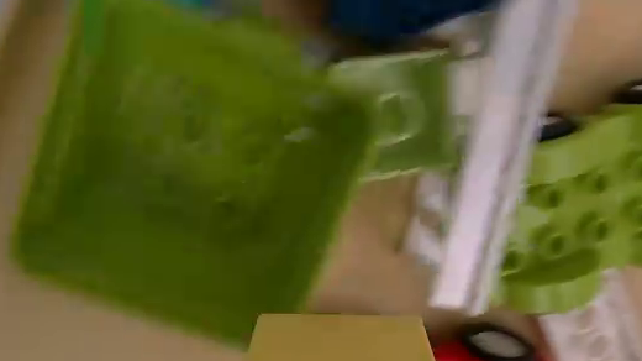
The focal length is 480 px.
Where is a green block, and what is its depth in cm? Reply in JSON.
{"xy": [201, 158], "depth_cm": 13.5}
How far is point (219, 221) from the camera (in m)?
0.141
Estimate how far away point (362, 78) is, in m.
0.129
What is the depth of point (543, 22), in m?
0.117
